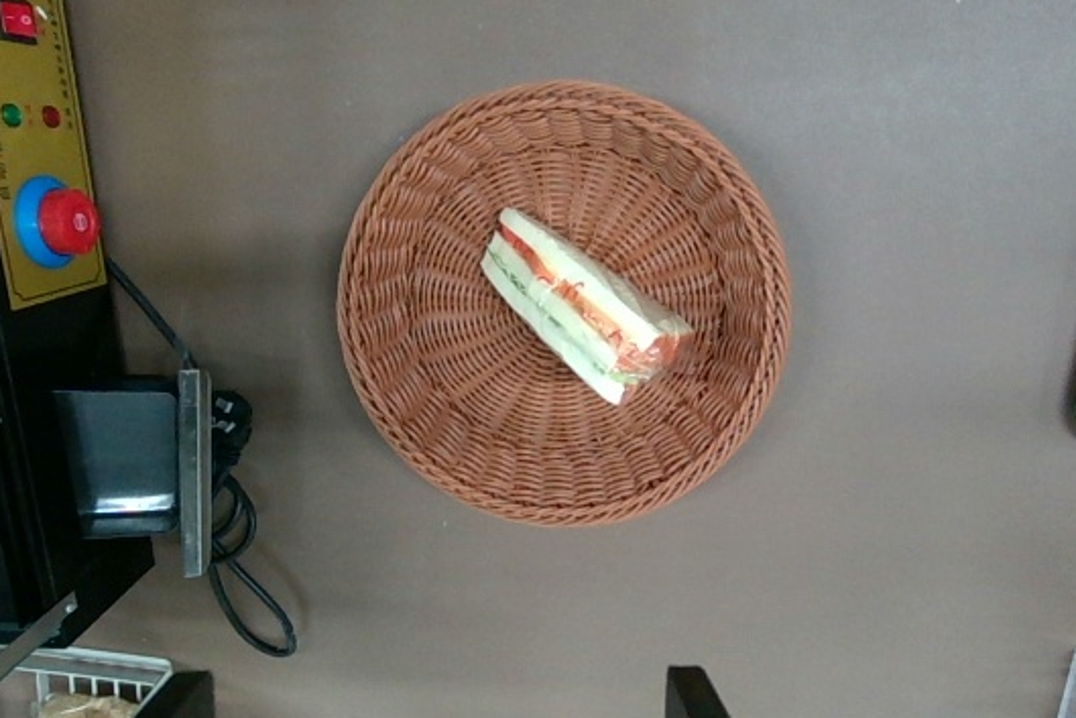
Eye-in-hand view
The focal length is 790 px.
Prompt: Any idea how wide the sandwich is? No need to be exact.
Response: My estimate is 0.06 m.

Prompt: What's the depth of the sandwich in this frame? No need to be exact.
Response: Maybe 0.46 m.

